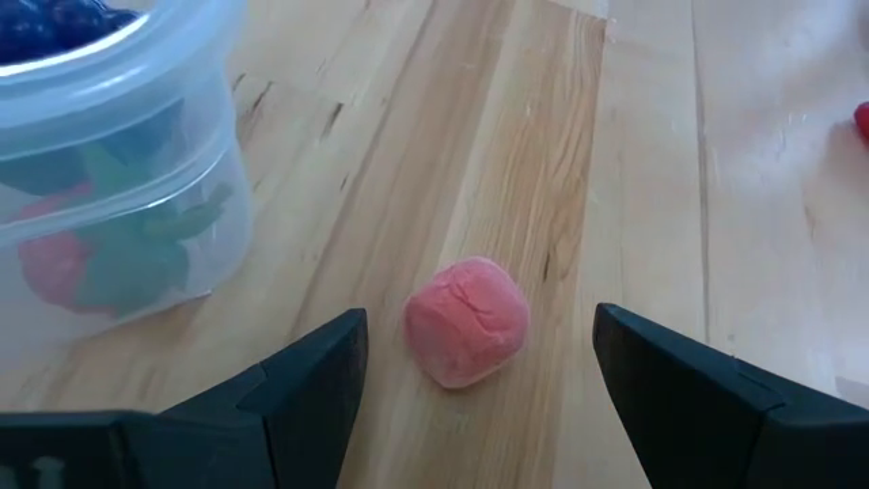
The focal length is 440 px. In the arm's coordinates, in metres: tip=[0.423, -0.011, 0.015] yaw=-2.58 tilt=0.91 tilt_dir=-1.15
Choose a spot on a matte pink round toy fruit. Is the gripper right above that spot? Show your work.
Matte pink round toy fruit: pixel (466, 311)
Where the gripper would land: (479, 325)
Gap right in the image ~ -0.004 m
Gap up in the image ~ 0.001 m
Image right, in the arm's axes = (cos(yaw), sin(yaw)) = (cos(-2.58), sin(-2.58)) = (-0.846, -0.533)
Image up, in the arm's axes = (-sin(yaw), cos(yaw)) = (0.533, -0.846)
Move = gap right * image right + gap up * image up = -0.004 * (-0.846, -0.533) + 0.001 * (0.533, -0.846) = (0.004, 0.001) m
New position = tip + move = (0.423, -0.011) + (0.004, 0.001) = (0.427, -0.010) m
Length of the move = sqrt(0.004**2 + 0.001**2) = 0.004 m
Lined up (within 0.02 m)? 0.004 < 0.02, so yes
